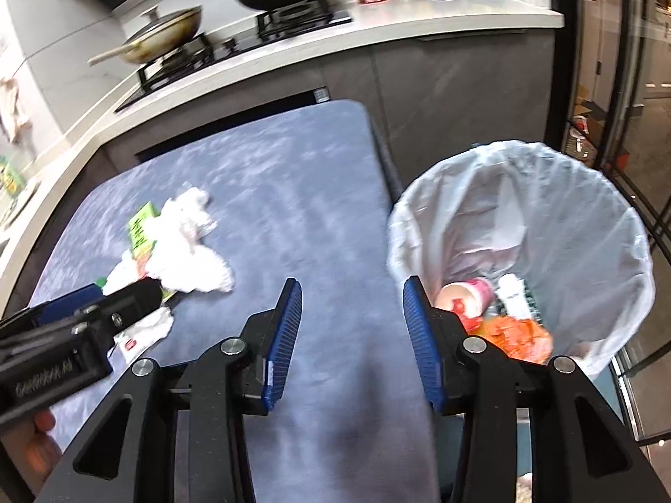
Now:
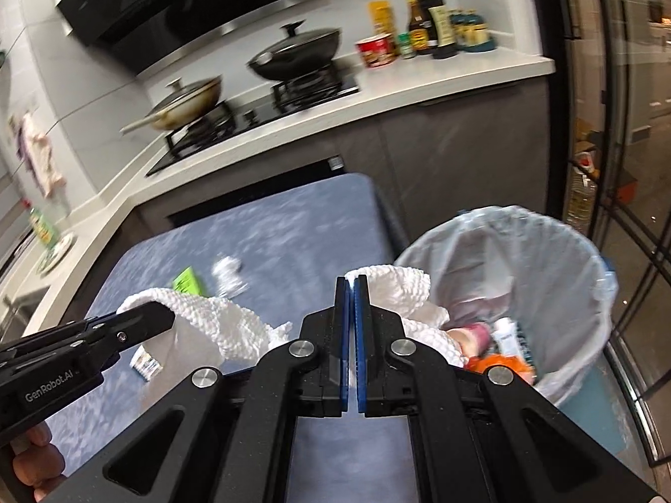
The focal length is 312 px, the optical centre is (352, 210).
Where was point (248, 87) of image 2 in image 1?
[230, 21]
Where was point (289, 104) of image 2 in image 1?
[273, 34]
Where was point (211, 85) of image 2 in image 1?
[190, 14]
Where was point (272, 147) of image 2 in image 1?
[252, 74]
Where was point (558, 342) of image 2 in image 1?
[575, 305]
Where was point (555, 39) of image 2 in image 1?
out of view
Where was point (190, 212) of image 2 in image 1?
[159, 147]
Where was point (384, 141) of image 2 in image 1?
[376, 74]
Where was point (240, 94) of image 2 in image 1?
[221, 27]
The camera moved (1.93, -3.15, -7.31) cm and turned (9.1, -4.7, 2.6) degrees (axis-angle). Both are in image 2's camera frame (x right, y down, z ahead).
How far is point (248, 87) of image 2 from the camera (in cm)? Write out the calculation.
In image 1: (230, 21)
Lens distortion: too large to triangulate
Depth by eye ≈ 120.4 cm
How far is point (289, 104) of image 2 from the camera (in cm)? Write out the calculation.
In image 1: (273, 34)
Lens distortion: too large to triangulate
Depth by eye ≈ 89.0 cm
